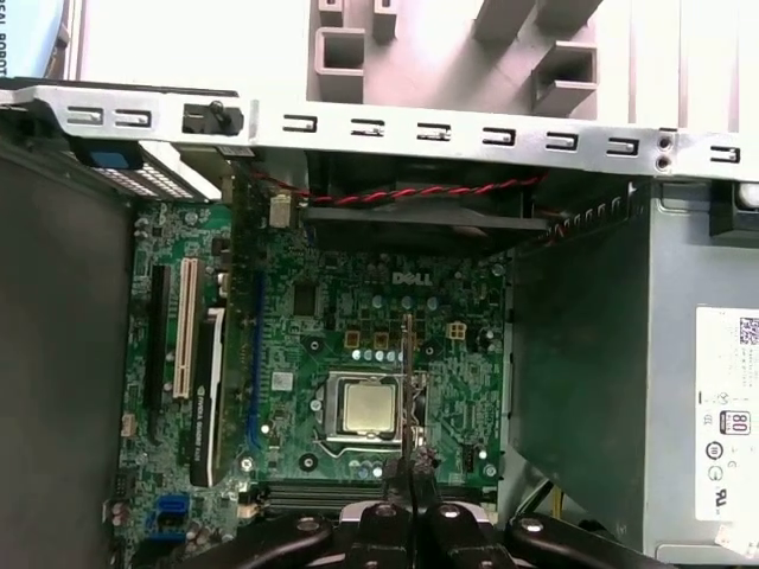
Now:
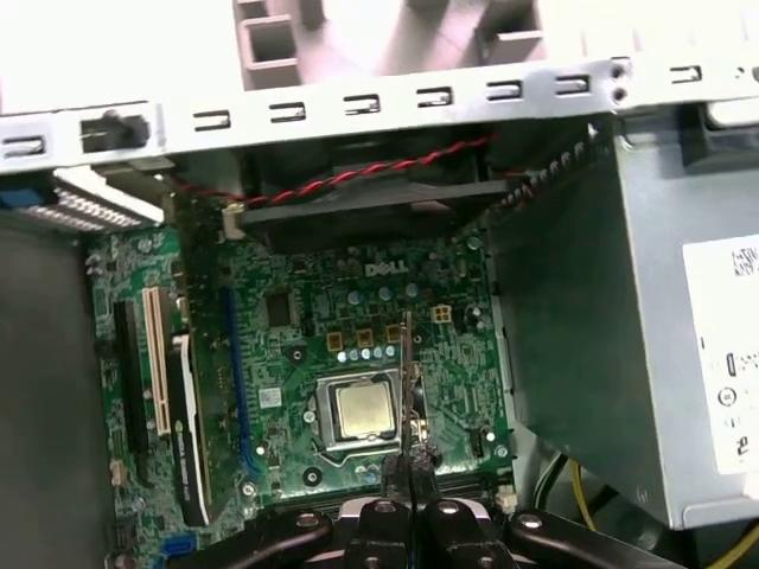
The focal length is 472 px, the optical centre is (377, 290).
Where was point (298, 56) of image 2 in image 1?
[364, 67]
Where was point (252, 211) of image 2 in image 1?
[315, 208]
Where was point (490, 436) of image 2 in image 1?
[482, 454]
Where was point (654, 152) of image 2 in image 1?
[684, 217]
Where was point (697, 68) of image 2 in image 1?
[737, 150]
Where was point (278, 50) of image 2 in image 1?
[346, 59]
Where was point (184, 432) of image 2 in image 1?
[205, 397]
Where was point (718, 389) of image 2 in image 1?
[707, 442]
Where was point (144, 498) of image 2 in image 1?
[148, 454]
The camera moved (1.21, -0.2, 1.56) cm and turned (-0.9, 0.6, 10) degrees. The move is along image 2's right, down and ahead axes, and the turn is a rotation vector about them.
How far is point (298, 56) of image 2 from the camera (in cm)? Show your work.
Same point in image 1: (364, 67)
Lens distortion: small
Without the rotation = (364, 67) rotated by (0.9, -0.6, -10) degrees = (319, 64)
Shift in x = 319 - 298 = 21 px
Pixels from centre = 319 - 377 = -58 px
Depth = (focal length · move right - pixels from centre · move ahead) / shift = (472 · 1.21 - (-58) · 1.56) / 21 = (571.12 - (-90.48)) / 21 = 661.6 / 21 = 31.5 cm
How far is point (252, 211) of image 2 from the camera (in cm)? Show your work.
Same point in image 1: (315, 208)
Lens distortion: small
Without the rotation = (315, 208) rotated by (0.9, -0.6, -10) degrees = (296, 213)
Shift in x = 296 - 252 = 44 px
Pixels from centre = 296 - 377 = -81 px
Depth = (focal length · move right - pixels from centre · move ahead) / shift = (472 · 1.21 - (-81) · 1.56) / 44 = (571.12 - (-126.36)) / 44 = 697.48 / 44 = 15.9 cm
